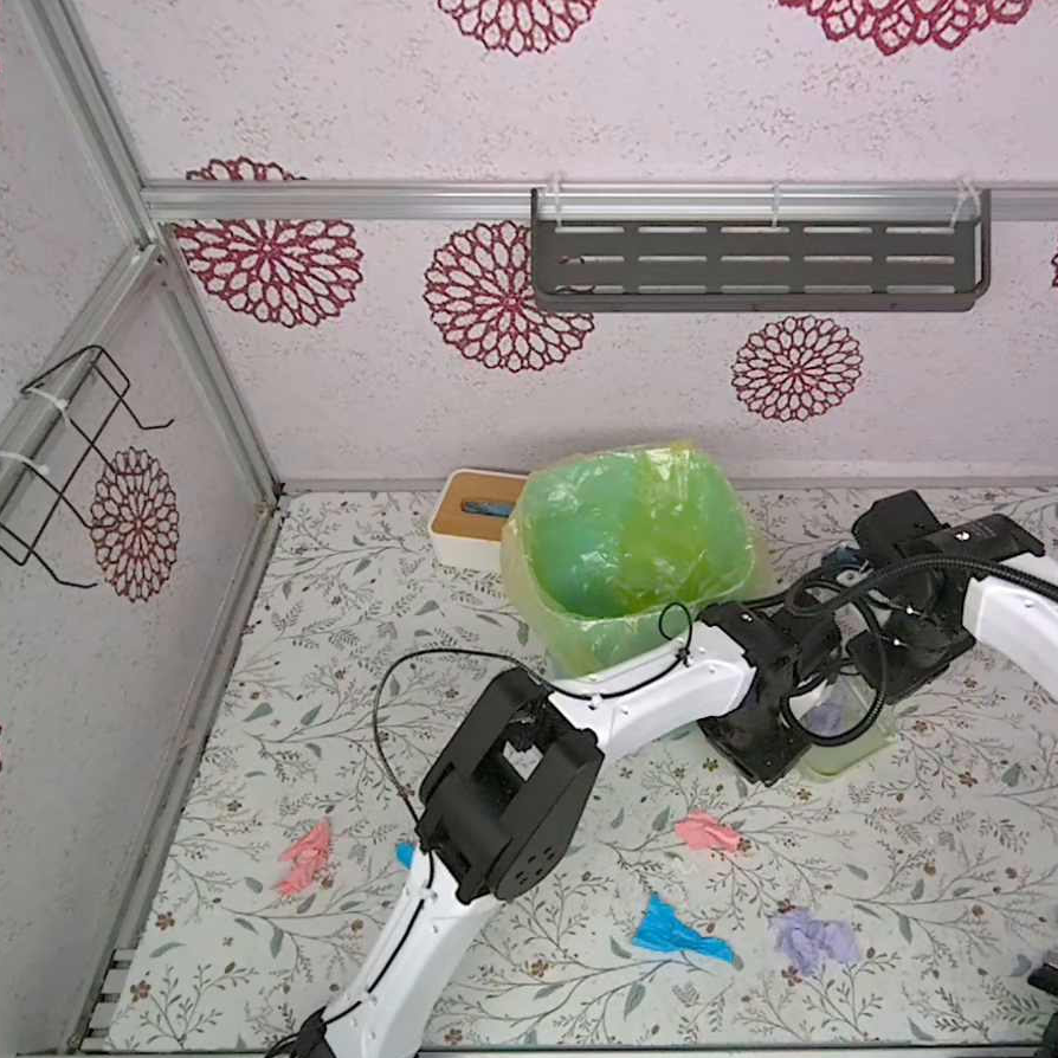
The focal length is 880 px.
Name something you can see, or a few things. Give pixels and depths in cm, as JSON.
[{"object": "green bin with bag", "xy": [613, 555], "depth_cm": 98.3}, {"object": "purple paper scrap", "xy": [808, 939], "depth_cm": 83.7}, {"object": "pink paper scrap", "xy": [700, 830], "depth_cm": 90.6}, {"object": "blue paper scrap", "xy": [659, 926], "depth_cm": 86.1}, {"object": "white wooden-top tissue box", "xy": [470, 511], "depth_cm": 115.3}]
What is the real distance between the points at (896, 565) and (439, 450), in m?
0.73
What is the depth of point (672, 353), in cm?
112.1
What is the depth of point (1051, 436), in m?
1.24
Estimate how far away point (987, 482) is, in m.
1.27
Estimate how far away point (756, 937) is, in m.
0.85
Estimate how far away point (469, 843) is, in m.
0.57
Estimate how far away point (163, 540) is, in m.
1.03
